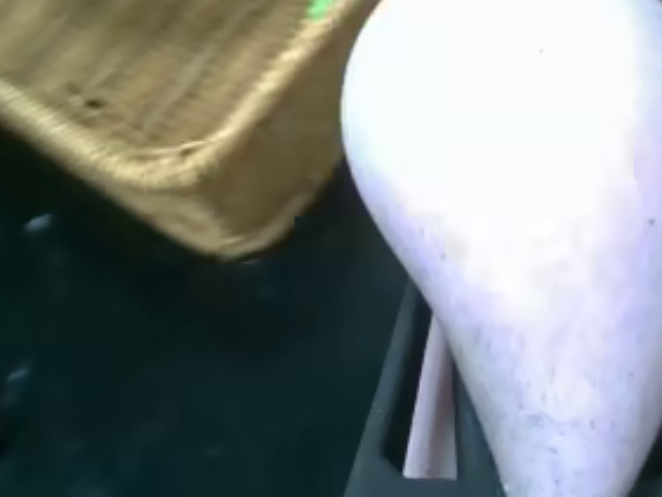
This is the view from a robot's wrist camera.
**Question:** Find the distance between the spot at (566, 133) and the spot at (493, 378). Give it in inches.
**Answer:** roughly 1.1 inches

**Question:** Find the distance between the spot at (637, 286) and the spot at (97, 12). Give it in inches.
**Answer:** roughly 11.5 inches

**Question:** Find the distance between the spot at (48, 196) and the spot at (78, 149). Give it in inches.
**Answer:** roughly 3.4 inches

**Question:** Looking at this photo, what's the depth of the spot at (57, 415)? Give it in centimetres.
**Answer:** The depth is 27.6 centimetres.

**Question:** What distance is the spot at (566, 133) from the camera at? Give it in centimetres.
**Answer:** About 8.3 centimetres from the camera.

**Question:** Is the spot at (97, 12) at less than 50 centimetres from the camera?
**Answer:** yes

